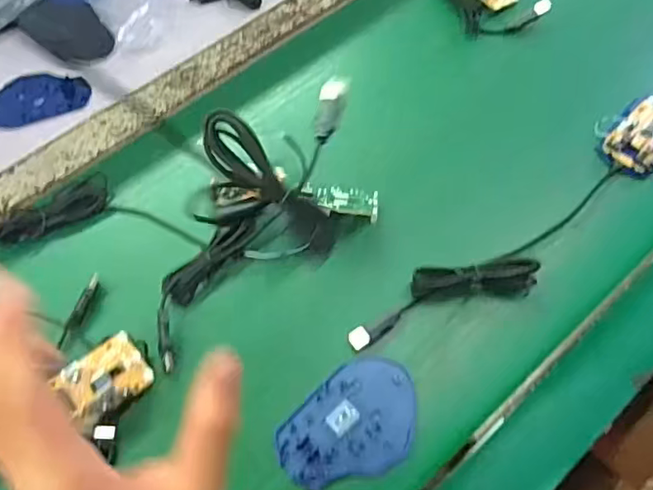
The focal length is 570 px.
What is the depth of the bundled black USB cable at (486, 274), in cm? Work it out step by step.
Edges: (351, 347), (621, 169)
Physical size ≈ 26.0 cm
Size in the image = √((621 − 351)² + (347 − 169)²) = 323 px
Depth = focal length × physical size ÷ size in the image = 570 × 26.0 ÷ 323 = 45.9 cm
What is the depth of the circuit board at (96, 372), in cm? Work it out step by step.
Edges: (66, 400), (145, 348)
Physical size ≈ 7.0 cm
Size in the image = √((145 − 66)² + (400 − 348)²) = 95 px
Depth = focal length × physical size ÷ size in the image = 570 × 7.0 ÷ 95 = 42.0 cm
